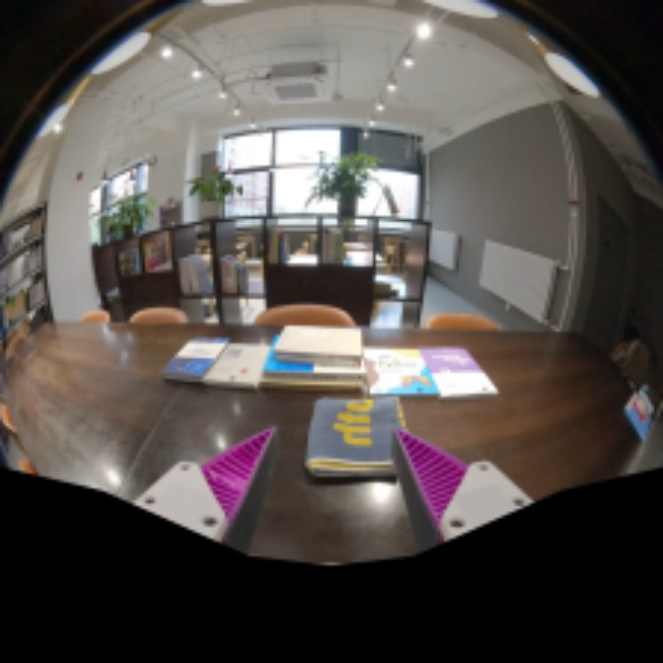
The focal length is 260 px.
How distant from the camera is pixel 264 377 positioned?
2.071 ft

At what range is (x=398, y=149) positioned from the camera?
473.2 centimetres

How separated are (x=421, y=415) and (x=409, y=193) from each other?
19.470 feet

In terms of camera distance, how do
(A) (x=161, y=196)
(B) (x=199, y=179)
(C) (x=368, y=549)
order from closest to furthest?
(C) (x=368, y=549), (B) (x=199, y=179), (A) (x=161, y=196)

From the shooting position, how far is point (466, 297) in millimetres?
3915

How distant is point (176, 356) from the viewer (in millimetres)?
696

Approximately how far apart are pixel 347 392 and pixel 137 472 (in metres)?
0.534

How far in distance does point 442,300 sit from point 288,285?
10.251 ft

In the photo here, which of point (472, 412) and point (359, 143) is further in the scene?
point (359, 143)

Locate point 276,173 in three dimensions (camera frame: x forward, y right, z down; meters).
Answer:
(5.177, -1.298, -3.697)

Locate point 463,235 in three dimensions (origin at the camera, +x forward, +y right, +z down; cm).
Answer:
(380.3, 223.7, -162.7)

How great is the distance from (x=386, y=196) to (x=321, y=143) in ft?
15.290

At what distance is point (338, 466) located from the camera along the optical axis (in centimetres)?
40.0

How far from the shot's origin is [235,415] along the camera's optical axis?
1.759 feet

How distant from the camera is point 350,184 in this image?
4.933 feet

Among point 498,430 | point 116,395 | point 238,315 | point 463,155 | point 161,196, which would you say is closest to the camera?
point 498,430

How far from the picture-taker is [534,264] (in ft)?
6.813

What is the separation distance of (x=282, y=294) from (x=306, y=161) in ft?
16.117

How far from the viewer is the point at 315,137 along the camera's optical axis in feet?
15.601

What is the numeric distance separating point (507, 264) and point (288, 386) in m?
3.157

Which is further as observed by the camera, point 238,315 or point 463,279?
point 463,279

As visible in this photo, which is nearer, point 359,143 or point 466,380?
point 466,380

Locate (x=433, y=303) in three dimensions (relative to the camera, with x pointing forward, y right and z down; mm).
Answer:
(3869, 1604, -432)
